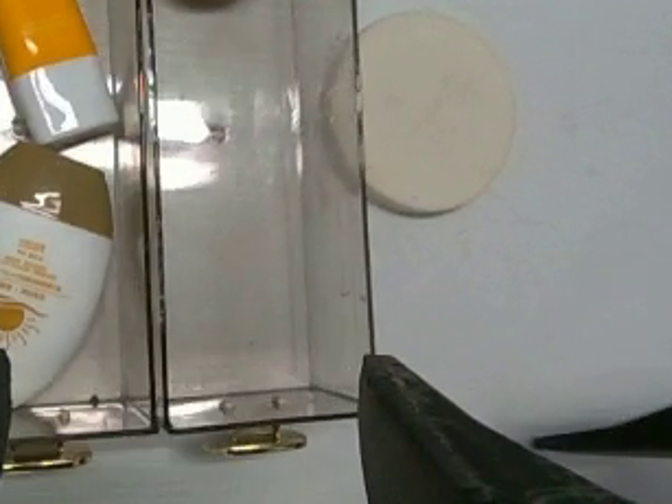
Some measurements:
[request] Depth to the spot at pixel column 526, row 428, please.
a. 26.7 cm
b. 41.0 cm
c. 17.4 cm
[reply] b
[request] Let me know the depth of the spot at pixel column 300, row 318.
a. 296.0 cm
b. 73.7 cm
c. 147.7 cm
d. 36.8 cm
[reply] d
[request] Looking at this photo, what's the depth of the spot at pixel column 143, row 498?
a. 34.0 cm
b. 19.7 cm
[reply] a
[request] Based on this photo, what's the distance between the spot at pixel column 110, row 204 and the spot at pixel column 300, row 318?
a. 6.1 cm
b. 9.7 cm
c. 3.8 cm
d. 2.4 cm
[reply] b
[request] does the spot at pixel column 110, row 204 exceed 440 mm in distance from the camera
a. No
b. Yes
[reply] a
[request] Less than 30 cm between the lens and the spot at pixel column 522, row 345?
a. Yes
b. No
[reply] b
